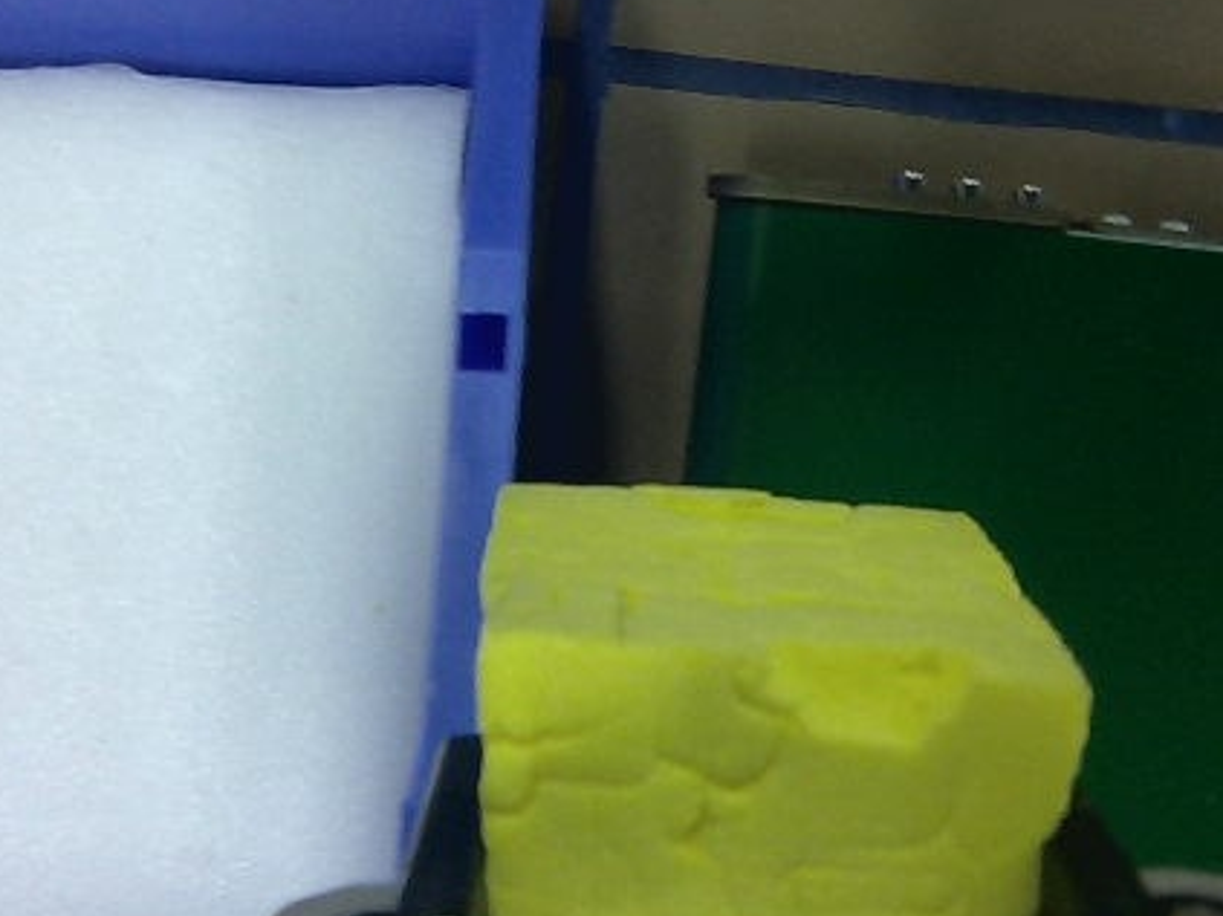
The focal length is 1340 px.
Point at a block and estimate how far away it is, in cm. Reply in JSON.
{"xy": [784, 726], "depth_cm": 12.8}
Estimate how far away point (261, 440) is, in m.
0.333
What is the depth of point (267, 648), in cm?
33.5
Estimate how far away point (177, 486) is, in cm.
33.2
